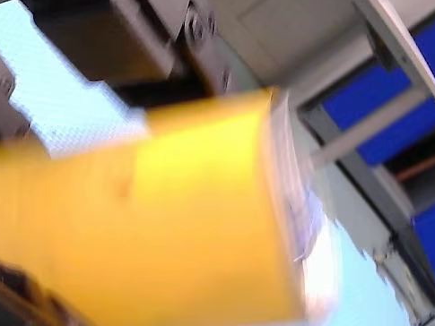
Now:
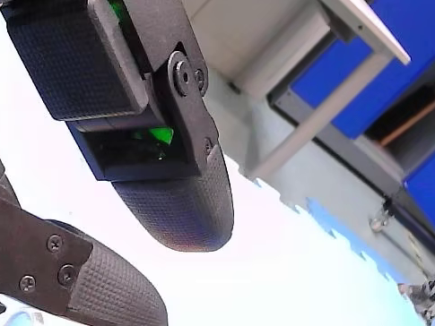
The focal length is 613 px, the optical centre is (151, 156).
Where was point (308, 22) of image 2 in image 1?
[353, 42]
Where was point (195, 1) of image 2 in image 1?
[246, 2]
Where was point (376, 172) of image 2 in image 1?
[387, 204]
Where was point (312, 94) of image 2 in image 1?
[342, 115]
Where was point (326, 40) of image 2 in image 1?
[367, 64]
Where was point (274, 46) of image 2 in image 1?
[314, 61]
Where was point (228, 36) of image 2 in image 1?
[271, 42]
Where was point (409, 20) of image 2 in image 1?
out of view
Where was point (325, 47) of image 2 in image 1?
[363, 72]
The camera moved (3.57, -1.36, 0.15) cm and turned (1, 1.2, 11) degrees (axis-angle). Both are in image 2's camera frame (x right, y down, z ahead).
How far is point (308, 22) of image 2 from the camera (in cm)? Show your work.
Match in image 1: (353, 42)
Lens distortion: too large to triangulate
Estimated depth ≈ 261.6 cm
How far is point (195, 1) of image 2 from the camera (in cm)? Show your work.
Match in image 1: (246, 2)
Lens distortion: too large to triangulate
Estimated depth ≈ 255.8 cm
